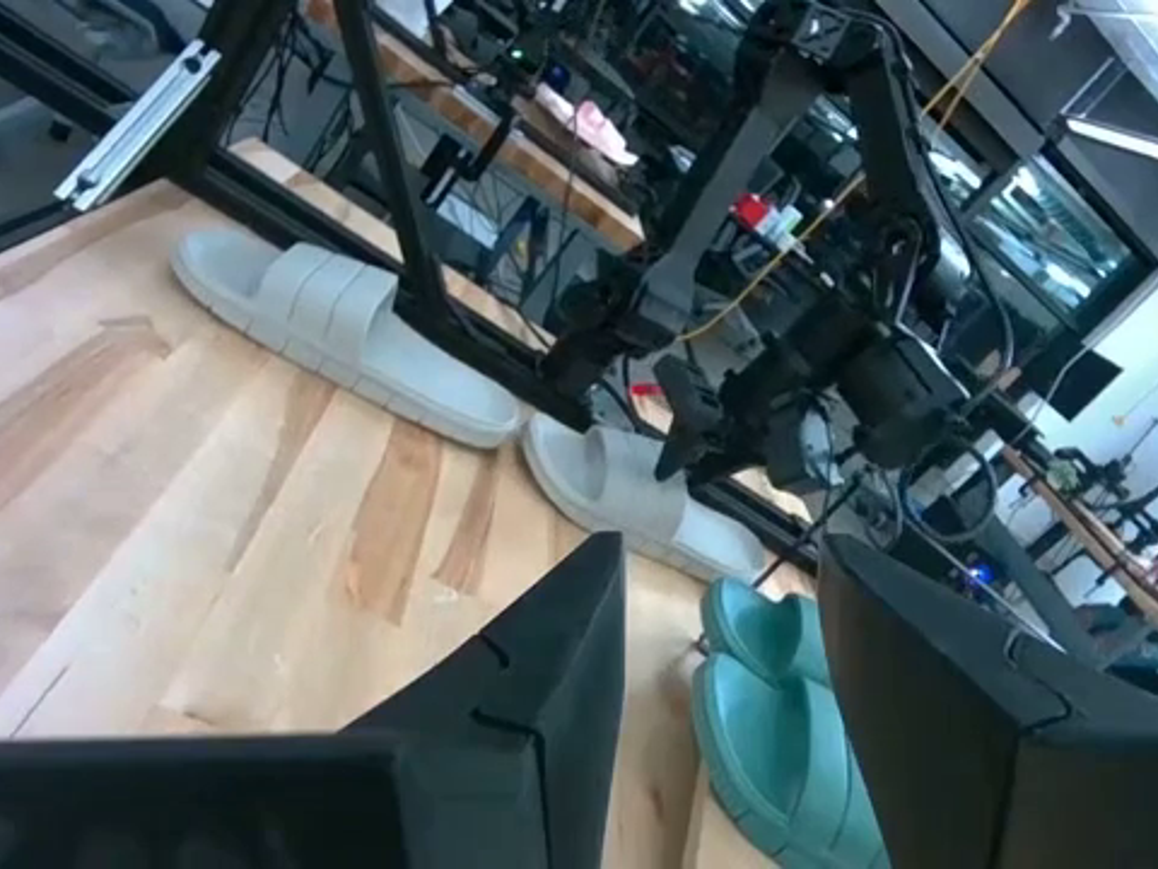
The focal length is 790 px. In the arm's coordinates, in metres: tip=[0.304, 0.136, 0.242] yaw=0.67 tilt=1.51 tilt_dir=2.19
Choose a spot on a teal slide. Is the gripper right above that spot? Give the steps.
Teal slide: pixel (785, 780)
Spot straight below the gripper: below the image
Offset right in the image ≈ 0.207 m
Offset up in the image ≈ 0.202 m
Image right, in the arm's axes = (cos(yaw), sin(yaw)) = (cos(0.67), sin(0.67)) = (0.784, 0.621)
Image up, in the arm's axes = (-sin(yaw), cos(yaw)) = (-0.621, 0.784)
Move = offset right × image right + offset up × image up = 0.207 × (0.784, 0.621) + 0.202 × (-0.621, 0.784) = (0.037, 0.287) m
Target = tip + move = (0.304, 0.136) + (0.037, 0.287) = (0.341, 0.423) m
Distance to move = √(0.037² + 0.287²) = 0.289 m
Lined up (within 0.02 m)? 0.289 ≥ 0.02, so no
